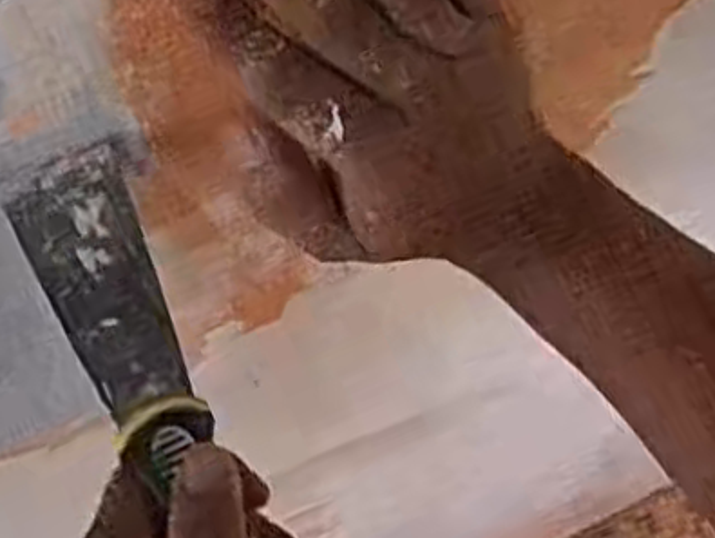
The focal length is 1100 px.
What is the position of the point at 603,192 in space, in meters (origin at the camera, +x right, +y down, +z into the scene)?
(0.087, -0.028, 0.406)

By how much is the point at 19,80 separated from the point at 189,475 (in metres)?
0.137

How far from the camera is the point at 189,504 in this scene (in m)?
0.353

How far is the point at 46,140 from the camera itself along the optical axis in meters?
0.320

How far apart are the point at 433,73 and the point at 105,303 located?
0.412 feet

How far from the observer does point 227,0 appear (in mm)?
291

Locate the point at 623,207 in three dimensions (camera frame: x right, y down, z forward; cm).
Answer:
(9.4, -2.3, 40.8)

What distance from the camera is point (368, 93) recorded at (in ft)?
1.051

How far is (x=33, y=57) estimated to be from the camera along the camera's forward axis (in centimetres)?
28.8

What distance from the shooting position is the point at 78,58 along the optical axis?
0.977ft

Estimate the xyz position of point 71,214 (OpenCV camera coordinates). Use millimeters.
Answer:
(-89, -17, 336)

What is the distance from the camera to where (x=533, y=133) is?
392mm

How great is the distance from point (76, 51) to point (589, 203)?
0.647 ft

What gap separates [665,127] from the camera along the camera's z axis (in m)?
1.090

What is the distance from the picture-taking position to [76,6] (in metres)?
0.281
